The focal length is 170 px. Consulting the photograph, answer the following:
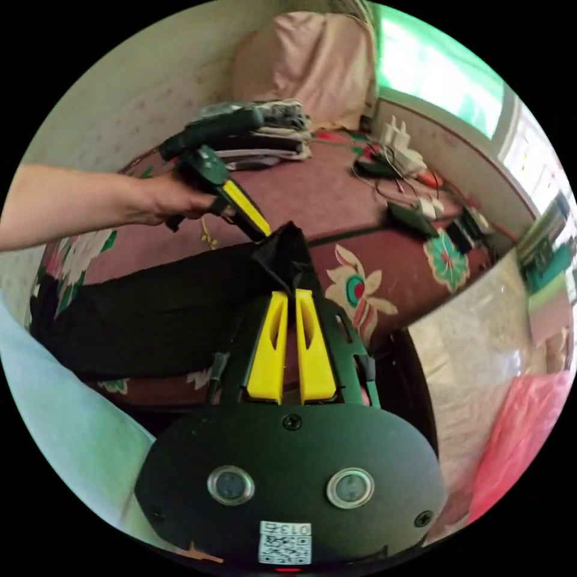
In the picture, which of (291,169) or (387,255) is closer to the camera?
(387,255)

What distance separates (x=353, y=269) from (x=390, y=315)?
12.9cm

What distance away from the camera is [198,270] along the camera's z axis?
13.23 inches

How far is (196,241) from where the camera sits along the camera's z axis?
0.405 meters

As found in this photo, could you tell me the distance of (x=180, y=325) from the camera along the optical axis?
303 millimetres

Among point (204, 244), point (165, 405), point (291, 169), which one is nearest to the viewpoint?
point (165, 405)

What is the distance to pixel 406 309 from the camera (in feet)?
1.072

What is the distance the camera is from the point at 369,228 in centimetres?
40.1

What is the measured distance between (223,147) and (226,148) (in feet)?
0.033

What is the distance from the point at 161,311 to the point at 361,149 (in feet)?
3.409

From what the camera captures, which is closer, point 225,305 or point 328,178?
point 225,305

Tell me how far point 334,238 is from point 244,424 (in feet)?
1.335

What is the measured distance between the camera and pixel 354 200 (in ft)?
1.453

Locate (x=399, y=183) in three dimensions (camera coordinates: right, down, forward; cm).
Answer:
(42.5, -42.3, 49.0)

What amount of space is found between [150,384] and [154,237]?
17.17 inches

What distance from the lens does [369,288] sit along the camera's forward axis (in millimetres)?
344

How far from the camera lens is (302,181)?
48.4 centimetres

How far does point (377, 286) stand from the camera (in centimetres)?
34.5

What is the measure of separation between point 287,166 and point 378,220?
1.297 feet

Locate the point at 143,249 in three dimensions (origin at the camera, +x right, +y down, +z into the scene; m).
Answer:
(-0.467, -0.140, 0.409)

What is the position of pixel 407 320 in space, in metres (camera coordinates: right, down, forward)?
(0.259, 0.061, 0.319)

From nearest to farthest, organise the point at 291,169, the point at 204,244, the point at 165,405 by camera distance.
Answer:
the point at 165,405 → the point at 204,244 → the point at 291,169

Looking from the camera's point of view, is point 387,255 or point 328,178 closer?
point 387,255
